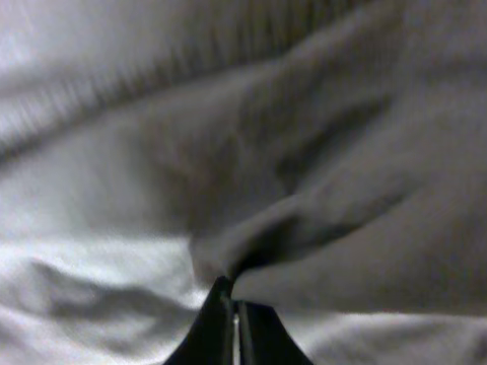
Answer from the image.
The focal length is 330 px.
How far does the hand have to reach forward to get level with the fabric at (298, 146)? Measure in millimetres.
49 millimeters
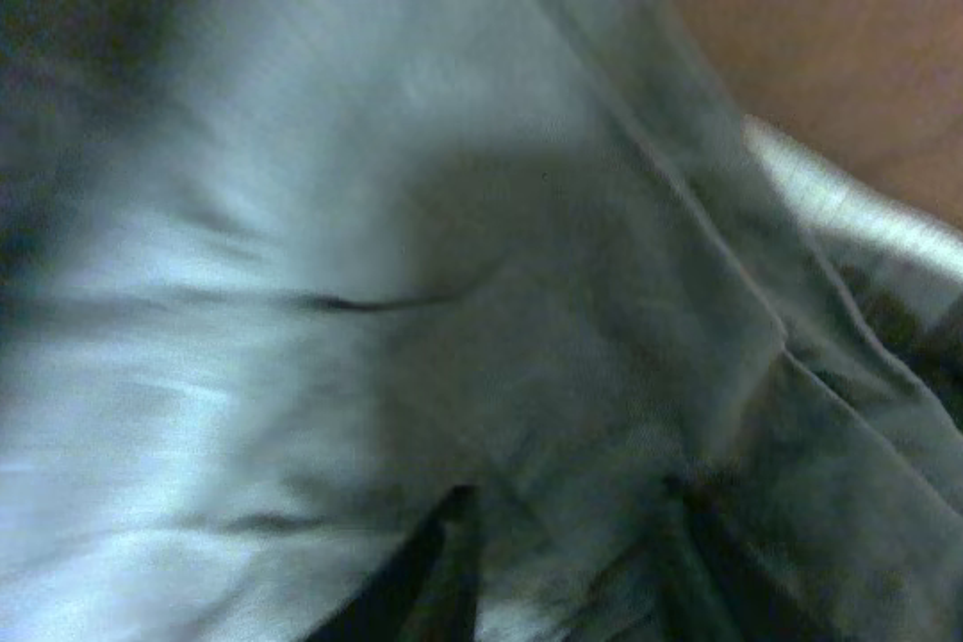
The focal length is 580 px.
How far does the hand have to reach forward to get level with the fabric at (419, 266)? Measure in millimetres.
44 millimeters
